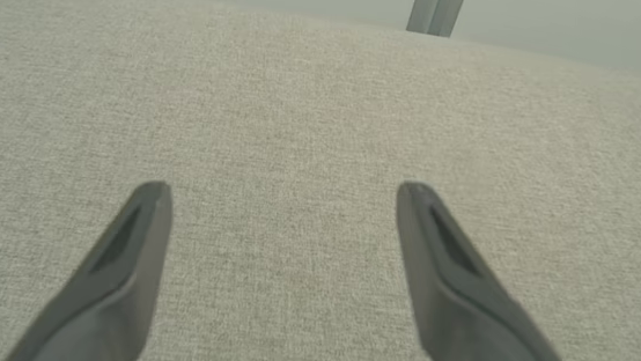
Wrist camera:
Operator: Measured from the camera, is point 381,360 farther than point 139,242? True or false?
Robot: True
Operator: Measured from the camera, is point 26,231 farther than point 464,309? True or false?
Robot: True
Operator: Measured from the camera, is point 308,321 farther than point 639,43? True or false?
Robot: False
